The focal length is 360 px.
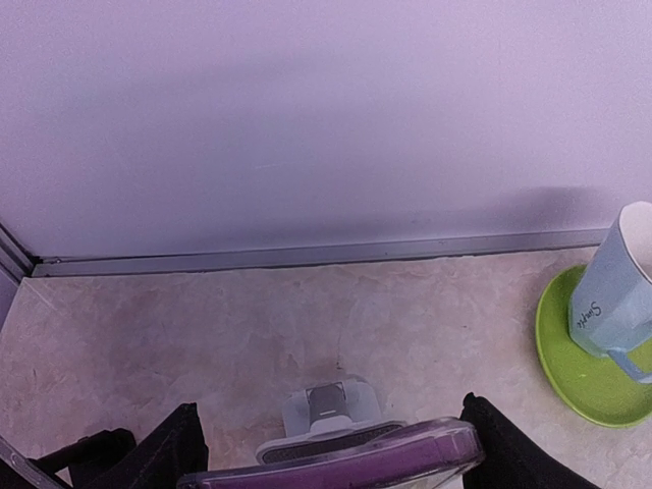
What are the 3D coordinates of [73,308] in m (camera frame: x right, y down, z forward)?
(-0.262, 0.065, 0.305)

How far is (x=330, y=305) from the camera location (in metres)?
0.29

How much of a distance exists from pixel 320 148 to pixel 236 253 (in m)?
0.14

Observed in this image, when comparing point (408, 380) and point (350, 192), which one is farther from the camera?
point (350, 192)

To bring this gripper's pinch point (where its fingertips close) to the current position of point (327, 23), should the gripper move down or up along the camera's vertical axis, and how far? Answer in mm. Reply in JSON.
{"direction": "up", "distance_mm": 181}

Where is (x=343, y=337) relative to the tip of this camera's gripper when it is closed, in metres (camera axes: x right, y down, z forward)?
(0.012, 0.021, 0.178)

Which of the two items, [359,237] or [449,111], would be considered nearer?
[449,111]

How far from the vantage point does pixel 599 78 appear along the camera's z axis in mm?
195

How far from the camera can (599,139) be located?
23.6 cm

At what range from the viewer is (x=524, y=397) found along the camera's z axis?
0.22m

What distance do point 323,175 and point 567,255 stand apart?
24.9 centimetres

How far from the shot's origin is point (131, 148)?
0.25 meters

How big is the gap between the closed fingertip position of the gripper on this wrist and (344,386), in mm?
159

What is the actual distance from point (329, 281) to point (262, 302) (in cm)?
6.0

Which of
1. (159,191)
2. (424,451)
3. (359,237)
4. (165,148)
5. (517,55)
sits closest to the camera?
(424,451)

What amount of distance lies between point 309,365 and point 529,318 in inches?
7.27

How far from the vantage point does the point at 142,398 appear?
24.6 cm

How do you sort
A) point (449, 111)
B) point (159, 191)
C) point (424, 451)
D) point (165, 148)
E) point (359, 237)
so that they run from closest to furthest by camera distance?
point (424, 451), point (449, 111), point (165, 148), point (159, 191), point (359, 237)

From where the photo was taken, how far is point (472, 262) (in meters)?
0.31

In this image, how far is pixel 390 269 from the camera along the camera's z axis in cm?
30.9

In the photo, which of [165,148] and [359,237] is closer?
[165,148]

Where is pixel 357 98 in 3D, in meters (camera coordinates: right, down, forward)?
(0.020, -0.097, 0.225)

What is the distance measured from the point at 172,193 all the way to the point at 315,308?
15.7cm

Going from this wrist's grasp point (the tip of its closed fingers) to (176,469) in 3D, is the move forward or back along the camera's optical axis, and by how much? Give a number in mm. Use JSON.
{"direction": "back", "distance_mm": 31}

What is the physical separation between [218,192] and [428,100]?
18.1 centimetres

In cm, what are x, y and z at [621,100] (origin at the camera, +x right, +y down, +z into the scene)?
(23.7, -11.7, 20.5)

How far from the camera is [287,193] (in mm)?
292
